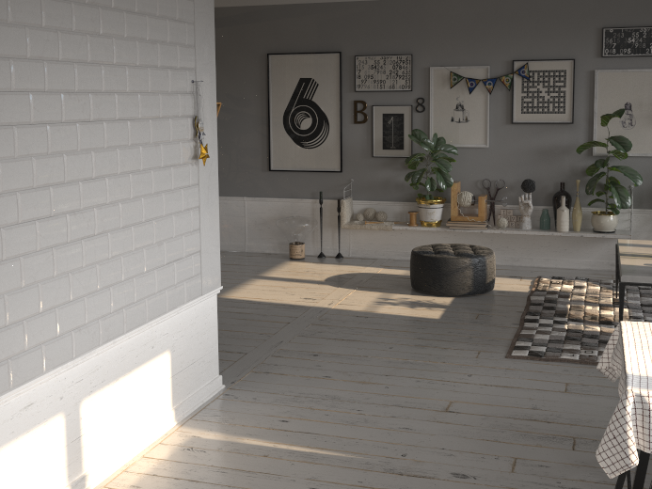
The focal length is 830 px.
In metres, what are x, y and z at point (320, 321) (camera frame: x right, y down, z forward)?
(-0.04, 0.57, 6.24)

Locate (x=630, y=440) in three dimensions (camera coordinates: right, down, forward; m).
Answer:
(0.89, 0.57, 2.44)

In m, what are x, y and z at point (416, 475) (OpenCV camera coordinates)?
(0.40, 1.01, 3.71)

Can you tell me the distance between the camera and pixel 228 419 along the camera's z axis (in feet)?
14.3

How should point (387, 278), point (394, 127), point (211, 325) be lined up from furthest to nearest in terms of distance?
point (394, 127) → point (387, 278) → point (211, 325)

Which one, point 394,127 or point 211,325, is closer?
point 211,325

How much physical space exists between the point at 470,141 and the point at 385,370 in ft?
12.0

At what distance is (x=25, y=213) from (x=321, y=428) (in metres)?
1.89

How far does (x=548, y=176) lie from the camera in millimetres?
7962

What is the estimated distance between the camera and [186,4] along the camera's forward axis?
13.7 feet

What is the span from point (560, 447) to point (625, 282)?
5.58 feet

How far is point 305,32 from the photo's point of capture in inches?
334

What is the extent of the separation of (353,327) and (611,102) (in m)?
3.50

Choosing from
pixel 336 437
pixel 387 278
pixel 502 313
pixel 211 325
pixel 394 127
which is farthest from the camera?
pixel 394 127

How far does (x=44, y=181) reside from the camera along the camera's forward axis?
3191 millimetres

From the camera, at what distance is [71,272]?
3.40 meters

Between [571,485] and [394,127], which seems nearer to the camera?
[571,485]

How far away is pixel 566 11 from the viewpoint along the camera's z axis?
25.1 ft

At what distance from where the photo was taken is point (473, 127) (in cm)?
809

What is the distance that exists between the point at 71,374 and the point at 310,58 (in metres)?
5.65

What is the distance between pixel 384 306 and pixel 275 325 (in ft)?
3.25

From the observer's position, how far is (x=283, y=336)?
586 cm

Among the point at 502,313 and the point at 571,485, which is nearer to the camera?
the point at 571,485
